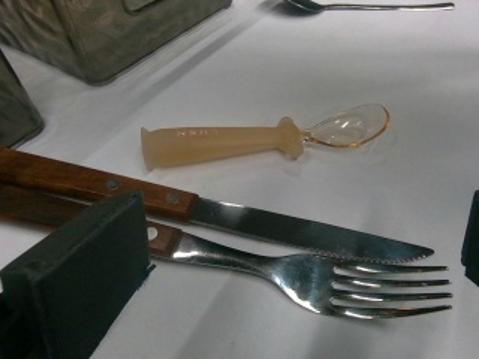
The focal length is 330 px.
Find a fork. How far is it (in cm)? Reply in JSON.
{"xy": [336, 287], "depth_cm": 12.9}
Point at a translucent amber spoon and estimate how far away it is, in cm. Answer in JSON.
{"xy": [187, 145], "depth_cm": 15.6}
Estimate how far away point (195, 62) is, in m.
0.220
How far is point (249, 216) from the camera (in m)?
0.144
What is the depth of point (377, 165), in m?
0.175
